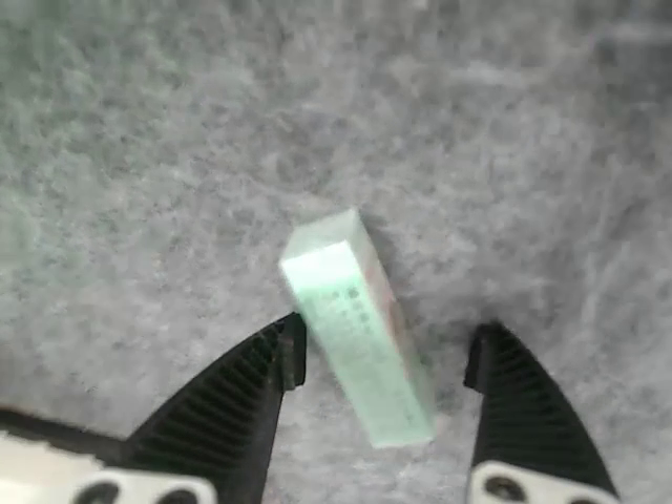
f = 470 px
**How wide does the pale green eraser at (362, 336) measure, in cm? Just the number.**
2.2

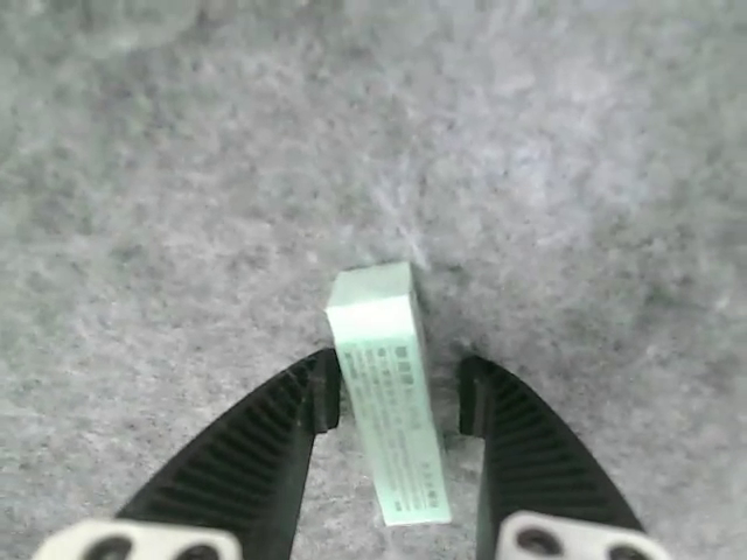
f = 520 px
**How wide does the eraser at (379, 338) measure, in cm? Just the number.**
1.8

